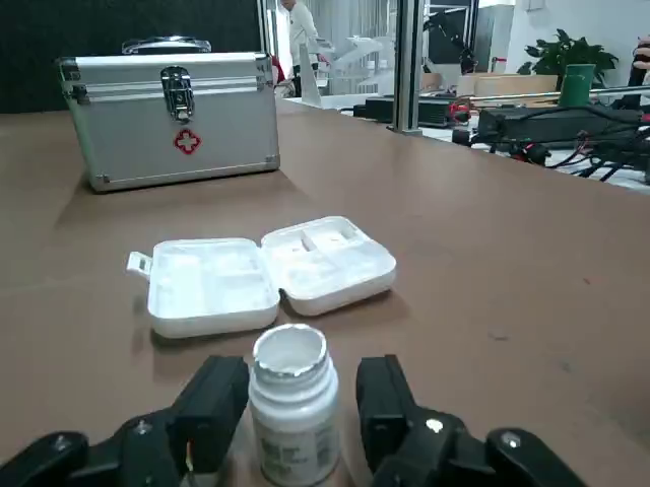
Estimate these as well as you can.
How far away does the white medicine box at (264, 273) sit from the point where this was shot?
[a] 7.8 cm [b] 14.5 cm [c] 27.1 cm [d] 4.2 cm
[c]
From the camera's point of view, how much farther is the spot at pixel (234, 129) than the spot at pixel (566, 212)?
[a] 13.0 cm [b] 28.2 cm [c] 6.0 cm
[a]
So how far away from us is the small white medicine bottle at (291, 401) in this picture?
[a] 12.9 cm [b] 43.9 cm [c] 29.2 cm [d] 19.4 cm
[a]
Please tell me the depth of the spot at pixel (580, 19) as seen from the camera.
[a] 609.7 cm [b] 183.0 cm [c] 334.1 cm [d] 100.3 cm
[c]
